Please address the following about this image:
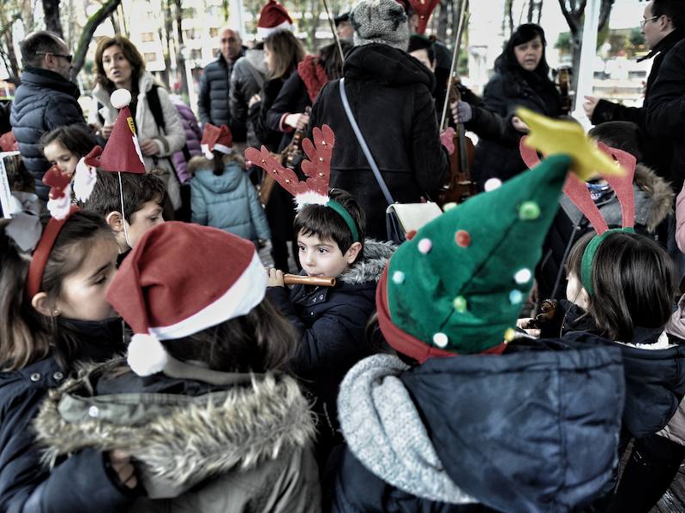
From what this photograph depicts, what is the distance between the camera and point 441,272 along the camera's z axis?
89 cm

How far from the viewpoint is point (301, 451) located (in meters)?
1.14

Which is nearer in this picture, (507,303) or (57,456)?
(507,303)

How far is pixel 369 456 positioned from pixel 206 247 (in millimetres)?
496

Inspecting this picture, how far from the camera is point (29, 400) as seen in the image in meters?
1.19

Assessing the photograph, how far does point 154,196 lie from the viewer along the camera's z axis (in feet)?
7.32

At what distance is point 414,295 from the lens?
95 centimetres

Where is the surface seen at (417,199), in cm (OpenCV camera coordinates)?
(38, -29, 273)

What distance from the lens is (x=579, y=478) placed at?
35.0 inches

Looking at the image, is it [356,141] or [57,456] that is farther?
[356,141]

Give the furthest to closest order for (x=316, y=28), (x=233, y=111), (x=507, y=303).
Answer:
1. (x=316, y=28)
2. (x=233, y=111)
3. (x=507, y=303)

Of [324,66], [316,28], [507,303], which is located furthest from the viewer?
[316,28]

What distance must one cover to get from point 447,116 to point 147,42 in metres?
13.7

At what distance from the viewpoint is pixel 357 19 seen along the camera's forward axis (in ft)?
8.23

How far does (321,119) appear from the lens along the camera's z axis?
272cm

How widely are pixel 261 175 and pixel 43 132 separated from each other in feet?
6.06

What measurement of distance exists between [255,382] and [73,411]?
0.34m

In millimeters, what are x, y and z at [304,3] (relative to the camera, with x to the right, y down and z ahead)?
(-1063, -7115, 15138)

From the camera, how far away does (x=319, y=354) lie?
65.2 inches

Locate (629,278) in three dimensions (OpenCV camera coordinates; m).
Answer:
(0.77, 0.06, 1.45)

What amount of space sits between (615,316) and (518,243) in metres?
0.85

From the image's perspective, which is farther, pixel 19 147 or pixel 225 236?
pixel 19 147

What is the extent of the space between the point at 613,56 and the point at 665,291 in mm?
7605
